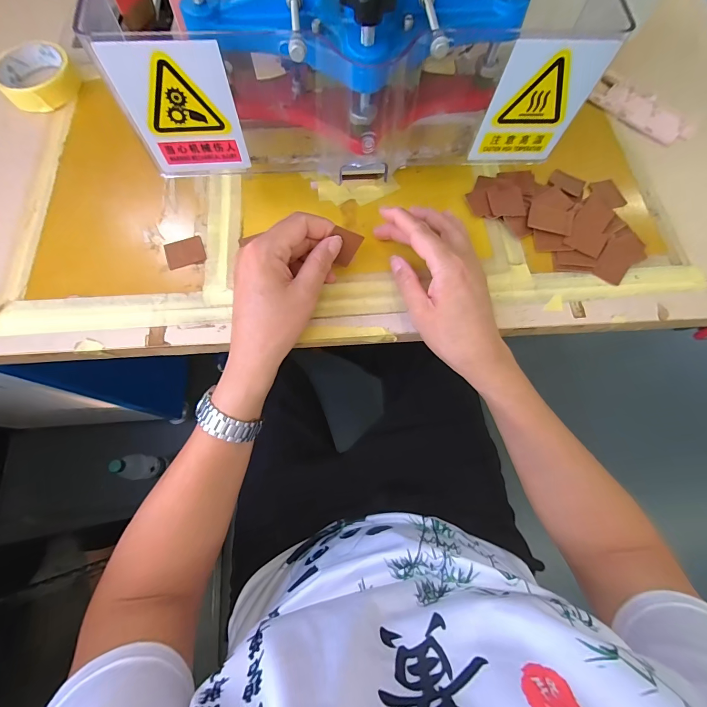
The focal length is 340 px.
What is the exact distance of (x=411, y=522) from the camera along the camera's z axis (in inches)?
14.88

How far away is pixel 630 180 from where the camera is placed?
407 millimetres

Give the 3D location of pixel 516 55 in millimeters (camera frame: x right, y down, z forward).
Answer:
(121, -221, 250)

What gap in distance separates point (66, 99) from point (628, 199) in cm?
69.7

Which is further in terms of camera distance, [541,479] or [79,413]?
[79,413]

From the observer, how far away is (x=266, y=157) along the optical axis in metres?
0.361

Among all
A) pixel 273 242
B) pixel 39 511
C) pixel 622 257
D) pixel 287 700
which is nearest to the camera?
pixel 287 700

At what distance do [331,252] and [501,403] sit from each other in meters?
0.210

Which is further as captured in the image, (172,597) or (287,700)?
(172,597)

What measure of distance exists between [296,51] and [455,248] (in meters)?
0.200

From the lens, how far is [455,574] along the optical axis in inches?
11.61

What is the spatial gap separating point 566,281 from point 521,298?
0.182 ft

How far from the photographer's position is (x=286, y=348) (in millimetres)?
294

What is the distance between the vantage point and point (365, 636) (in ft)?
0.728

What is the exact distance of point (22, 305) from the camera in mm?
333

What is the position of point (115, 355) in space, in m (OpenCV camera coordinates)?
(-0.239, 0.002, 0.338)

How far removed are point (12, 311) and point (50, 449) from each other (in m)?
1.037

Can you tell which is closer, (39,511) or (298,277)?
(298,277)

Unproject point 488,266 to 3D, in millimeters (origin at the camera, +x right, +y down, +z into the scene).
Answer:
(145, -94, 364)

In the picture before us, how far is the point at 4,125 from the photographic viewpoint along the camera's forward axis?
17.00 inches

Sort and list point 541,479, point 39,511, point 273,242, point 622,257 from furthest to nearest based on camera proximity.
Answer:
point 39,511 > point 622,257 > point 541,479 > point 273,242

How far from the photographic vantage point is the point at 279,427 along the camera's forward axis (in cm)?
56.3

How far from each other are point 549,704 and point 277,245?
0.333 m
